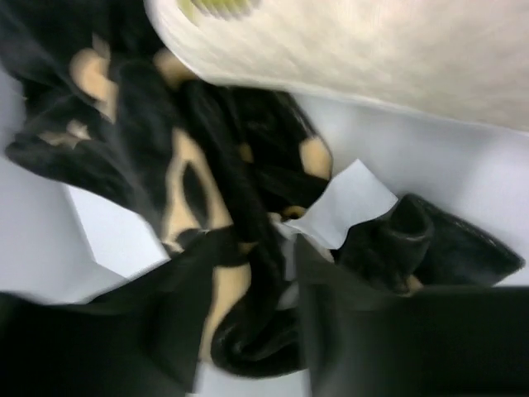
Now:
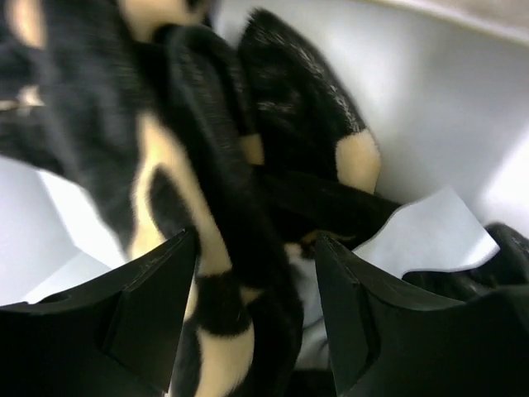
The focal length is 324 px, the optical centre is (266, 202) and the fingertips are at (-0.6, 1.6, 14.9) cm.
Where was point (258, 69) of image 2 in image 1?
[246, 102]
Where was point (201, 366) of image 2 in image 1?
[216, 288]
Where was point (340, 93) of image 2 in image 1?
[298, 115]
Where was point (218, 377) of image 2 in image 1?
[228, 292]
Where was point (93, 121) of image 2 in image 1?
[146, 137]
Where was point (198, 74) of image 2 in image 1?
[209, 107]
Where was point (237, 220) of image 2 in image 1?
[236, 195]
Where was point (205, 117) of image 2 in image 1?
[214, 133]
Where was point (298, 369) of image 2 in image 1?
[282, 309]
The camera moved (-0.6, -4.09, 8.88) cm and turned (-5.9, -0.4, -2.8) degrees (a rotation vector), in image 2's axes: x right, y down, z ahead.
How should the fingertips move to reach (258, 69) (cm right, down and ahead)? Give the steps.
In image 1: (246, 102)
Lens distortion: small
Corrected for the turn = (246, 102) rotated by (5.9, 0.4, 2.8) degrees = (253, 63)
Disparity in y = 63 − 69 = -6 px, too small to triangulate
Depth ≈ 17.2 cm
Right of the camera = (x − centre x) × depth ÷ focal length = (258 − 266) × 17.2 ÷ 324 = -0.4 cm
Down from the camera = (y − centre y) × depth ÷ focal length = (69 − 202) × 17.2 ÷ 324 = -7.1 cm
Offset = (right, down, depth) − fingertips = (-0.4, -7.1, 17.2) − (-0.6, 1.6, 14.9) = (0.2, -8.7, 2.3) cm
Between the fingers? no
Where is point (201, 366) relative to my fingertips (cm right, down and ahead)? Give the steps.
In image 1: (216, 288)
Lens distortion: small
Corrected for the turn = (216, 288) rotated by (5.9, 0.4, 2.8) degrees = (216, 251)
Disparity in y = 251 − 366 = -115 px
Pixels from centre = 251 − 202 = 49 px
Depth = (focal length × move down − pixels from centre × move ahead) ÷ disparity = (324 × (-4.09) − 49 × 8.88) ÷ (-115) = (-1325.16 − 435.12) ÷ (-115) = -1760.28 ÷ (-115) = 15.3 cm
Right of the camera = (x − centre x) × depth ÷ focal length = (201 − 266) × 15.3 ÷ 324 = -3.1 cm
Down from the camera = (y − centre y) × depth ÷ focal length = (366 − 202) × 15.3 ÷ 324 = 7.7 cm
Offset = (right, down, depth) − fingertips = (-3.1, 7.7, 15.3) − (-0.6, 1.6, 14.9) = (-2.5, 6.1, 0.4) cm
Between the fingers? no
